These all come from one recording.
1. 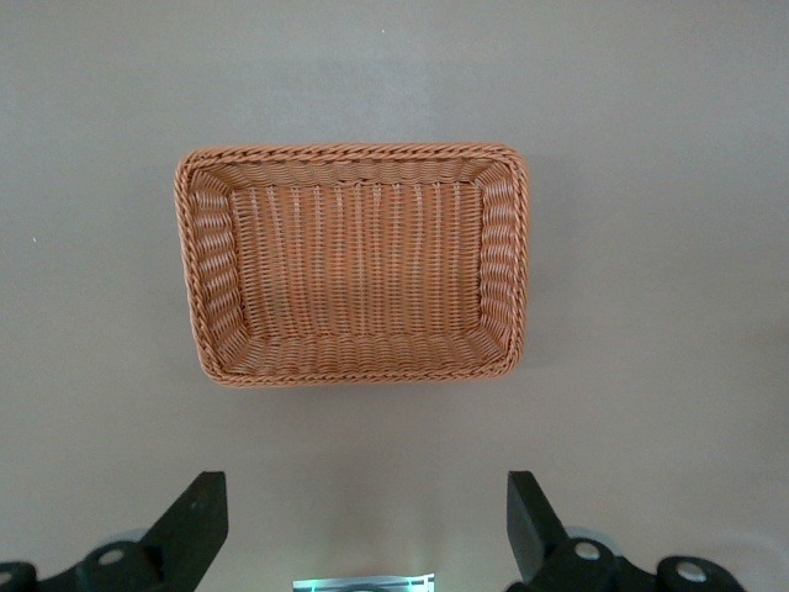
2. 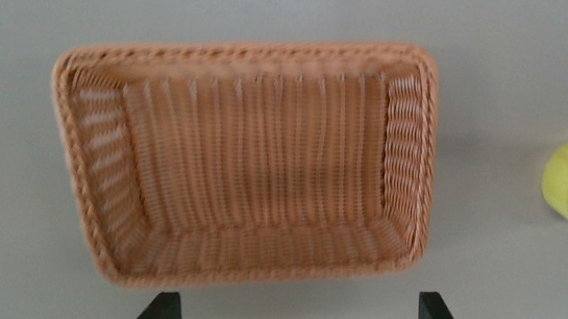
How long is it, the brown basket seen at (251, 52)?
I make the brown basket seen at (251, 52) about 34.0 cm.
